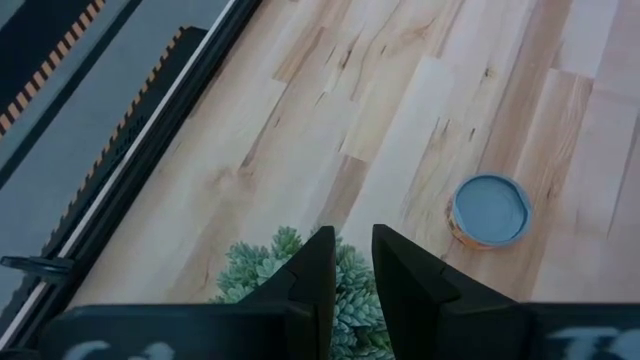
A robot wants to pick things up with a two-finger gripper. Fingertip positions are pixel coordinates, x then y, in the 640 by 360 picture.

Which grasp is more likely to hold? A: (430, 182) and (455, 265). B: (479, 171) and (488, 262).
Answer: B

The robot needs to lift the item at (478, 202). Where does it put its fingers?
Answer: [[449, 179], [516, 253]]

